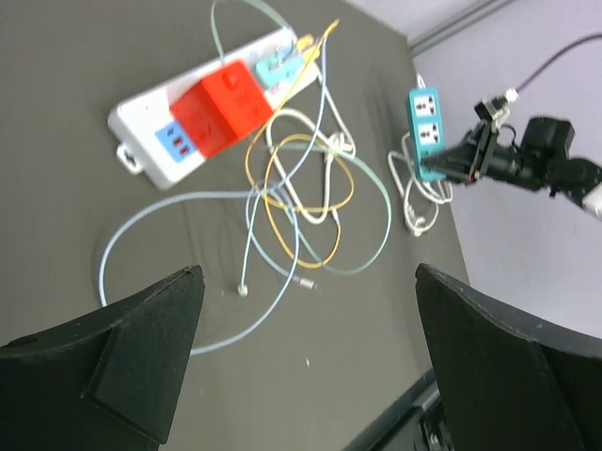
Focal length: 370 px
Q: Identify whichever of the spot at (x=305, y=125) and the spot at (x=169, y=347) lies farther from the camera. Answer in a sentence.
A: The spot at (x=305, y=125) is further.
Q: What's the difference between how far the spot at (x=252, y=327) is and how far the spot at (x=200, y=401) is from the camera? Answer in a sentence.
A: I'd say 0.056 m.
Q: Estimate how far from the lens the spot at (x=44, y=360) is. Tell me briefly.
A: About 0.062 m from the camera.
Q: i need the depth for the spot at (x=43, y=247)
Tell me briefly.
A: Roughly 0.272 m.
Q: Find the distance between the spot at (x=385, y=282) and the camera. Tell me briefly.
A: 0.588 m from the camera.
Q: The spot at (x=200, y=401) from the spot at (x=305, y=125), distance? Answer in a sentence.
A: They're about 0.373 m apart.
